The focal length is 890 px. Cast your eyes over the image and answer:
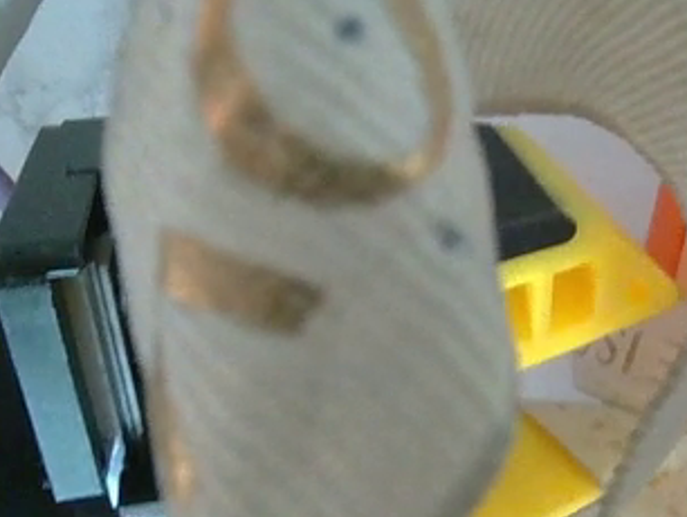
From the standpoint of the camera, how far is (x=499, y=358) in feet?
0.166

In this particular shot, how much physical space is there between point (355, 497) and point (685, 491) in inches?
4.60

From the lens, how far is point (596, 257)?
126 mm

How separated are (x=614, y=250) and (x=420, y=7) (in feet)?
0.263

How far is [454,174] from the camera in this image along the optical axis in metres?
0.054

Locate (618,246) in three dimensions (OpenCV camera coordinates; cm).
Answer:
(4.1, -0.2, 12.7)

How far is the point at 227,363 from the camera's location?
0.055 m

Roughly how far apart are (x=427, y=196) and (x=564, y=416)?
0.126 metres

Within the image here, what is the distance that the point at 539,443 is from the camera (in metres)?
0.165

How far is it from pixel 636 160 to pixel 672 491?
142mm

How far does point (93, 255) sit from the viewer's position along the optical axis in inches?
4.00

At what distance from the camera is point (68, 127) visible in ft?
0.438

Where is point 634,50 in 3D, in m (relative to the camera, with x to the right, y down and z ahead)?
(0.026, -0.019, 0.078)

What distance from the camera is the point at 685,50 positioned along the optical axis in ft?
0.248

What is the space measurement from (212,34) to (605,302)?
0.090m

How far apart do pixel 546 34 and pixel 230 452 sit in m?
0.049

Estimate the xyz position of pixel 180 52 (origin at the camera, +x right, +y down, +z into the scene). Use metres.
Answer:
(-0.010, -0.013, 0.057)

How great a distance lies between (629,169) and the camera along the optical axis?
0.267 metres
